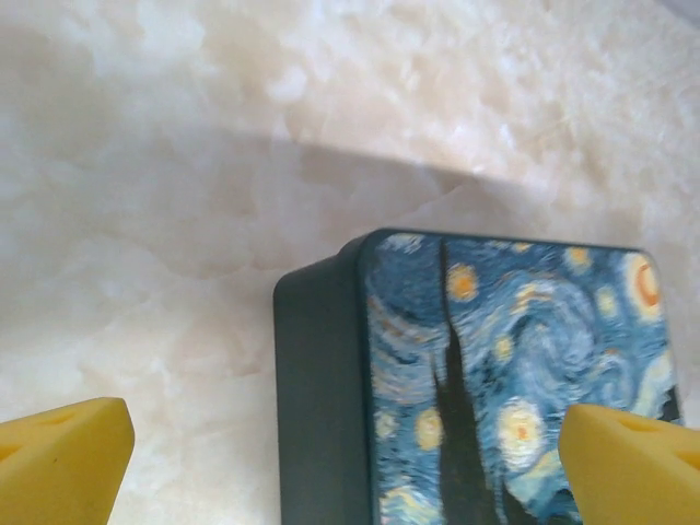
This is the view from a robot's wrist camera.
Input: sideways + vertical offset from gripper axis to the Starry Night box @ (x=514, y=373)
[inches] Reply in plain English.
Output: The gripper should go 2.2 in right and 0.9 in down.
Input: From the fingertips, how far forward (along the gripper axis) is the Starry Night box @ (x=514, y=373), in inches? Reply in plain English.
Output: Approx. 1.8 in.
